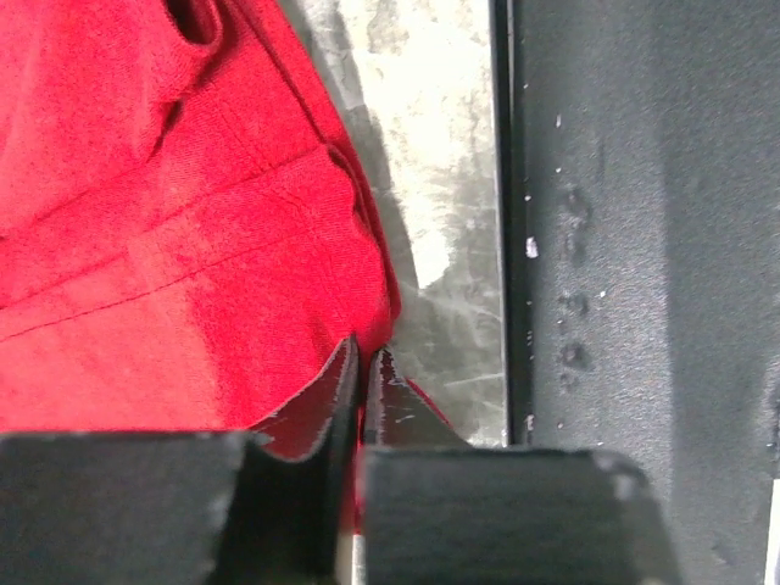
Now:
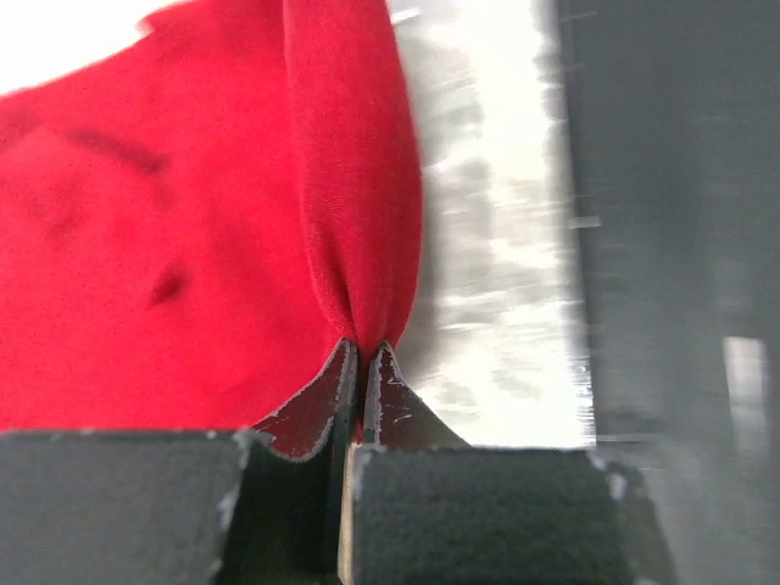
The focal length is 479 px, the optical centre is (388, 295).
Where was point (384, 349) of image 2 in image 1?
on the gripper
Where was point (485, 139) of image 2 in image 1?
[384, 81]
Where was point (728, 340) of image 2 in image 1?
[770, 484]
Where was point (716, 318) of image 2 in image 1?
[756, 445]
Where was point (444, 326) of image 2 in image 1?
hidden
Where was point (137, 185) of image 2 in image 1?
out of view
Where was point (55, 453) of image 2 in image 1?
on the gripper
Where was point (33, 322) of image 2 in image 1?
out of view
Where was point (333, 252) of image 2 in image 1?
moved
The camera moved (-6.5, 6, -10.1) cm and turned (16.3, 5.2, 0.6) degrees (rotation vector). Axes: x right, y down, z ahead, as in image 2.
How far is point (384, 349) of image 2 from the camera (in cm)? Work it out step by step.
In image 1: it moves with the camera, so can't triangulate
Depth by eye ≈ 13.4 cm
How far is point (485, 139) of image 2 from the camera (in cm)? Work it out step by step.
In image 1: (384, 81)
Lens distortion: small
With the camera's turn undone = (384, 81) rotated by (-16.3, -5.2, -0.6) degrees = (341, 229)
Parallax in x = 341 - 485 = -144 px
Pixels from centre = 341 - 388 = -47 px
Depth = (focal length * move right - pixels from centre * move ahead) / parallax = (479 * (-6.5) - (-47) * (-10.1)) / (-144) = (-3113.5 - 474.7) / (-144) = -3588.2 / (-144) = 24.9 cm
